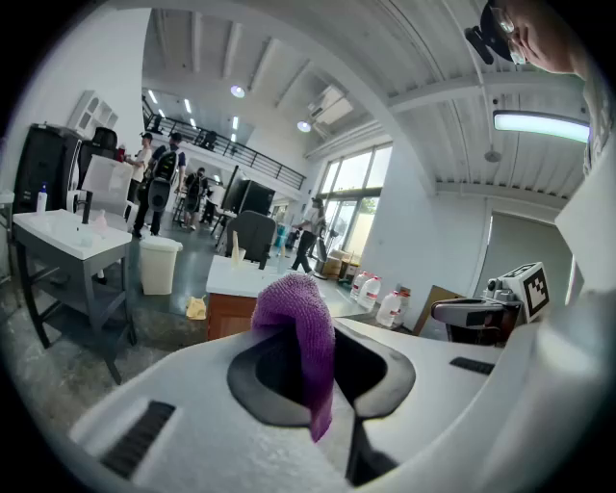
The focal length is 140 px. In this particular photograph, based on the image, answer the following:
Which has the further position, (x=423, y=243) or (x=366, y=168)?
(x=366, y=168)

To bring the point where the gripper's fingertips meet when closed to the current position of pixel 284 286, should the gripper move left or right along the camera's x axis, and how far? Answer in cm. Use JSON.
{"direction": "left", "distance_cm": 2.3}

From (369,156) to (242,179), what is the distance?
14.357 ft

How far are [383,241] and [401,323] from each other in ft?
5.693

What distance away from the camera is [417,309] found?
2222 millimetres

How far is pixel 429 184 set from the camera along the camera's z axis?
2.054 metres

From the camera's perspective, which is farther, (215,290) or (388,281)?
(388,281)

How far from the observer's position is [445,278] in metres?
1.984

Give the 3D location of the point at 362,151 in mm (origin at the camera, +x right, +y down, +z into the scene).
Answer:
(1743, -3341, 4385)

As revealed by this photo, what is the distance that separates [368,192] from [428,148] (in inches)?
92.04

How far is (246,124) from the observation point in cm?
461.9

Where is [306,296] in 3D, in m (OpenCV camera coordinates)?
(-0.003, 0.025, 0.072)

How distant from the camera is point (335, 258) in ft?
11.723

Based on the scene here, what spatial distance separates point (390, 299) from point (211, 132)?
24.925ft

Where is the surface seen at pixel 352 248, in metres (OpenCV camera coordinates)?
(1.132, 0.031, 3.974)

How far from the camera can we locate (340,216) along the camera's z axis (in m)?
4.612

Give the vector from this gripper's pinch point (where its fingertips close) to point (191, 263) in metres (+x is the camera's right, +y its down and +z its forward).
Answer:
(-1.540, 0.144, 1.428)

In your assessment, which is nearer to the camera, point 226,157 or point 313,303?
point 313,303

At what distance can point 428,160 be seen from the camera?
5.921ft

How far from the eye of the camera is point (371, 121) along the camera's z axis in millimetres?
3279

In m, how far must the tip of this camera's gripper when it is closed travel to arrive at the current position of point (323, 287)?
2.641

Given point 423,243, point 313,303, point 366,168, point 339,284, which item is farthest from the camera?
point 366,168

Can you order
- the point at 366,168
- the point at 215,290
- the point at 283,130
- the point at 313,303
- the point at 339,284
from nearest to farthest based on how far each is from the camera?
the point at 313,303, the point at 215,290, the point at 339,284, the point at 366,168, the point at 283,130

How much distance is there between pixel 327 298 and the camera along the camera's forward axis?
220.6 cm

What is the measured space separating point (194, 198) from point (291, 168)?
4.202 metres

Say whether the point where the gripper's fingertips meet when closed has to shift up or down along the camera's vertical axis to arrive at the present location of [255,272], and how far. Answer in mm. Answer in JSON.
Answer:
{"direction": "down", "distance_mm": 101}

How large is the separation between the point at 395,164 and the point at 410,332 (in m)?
3.805
